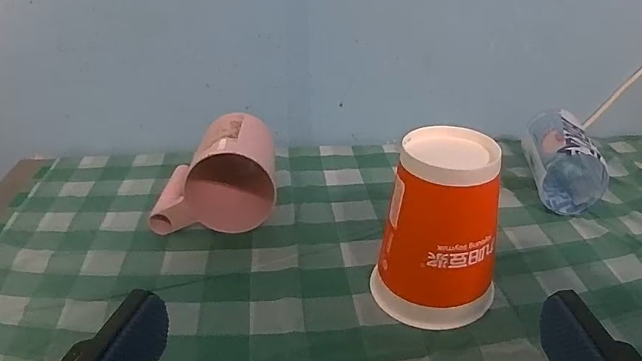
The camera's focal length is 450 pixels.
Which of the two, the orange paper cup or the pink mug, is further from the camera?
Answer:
The pink mug.
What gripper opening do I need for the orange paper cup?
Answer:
0.067m.
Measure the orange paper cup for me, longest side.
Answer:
0.128m.
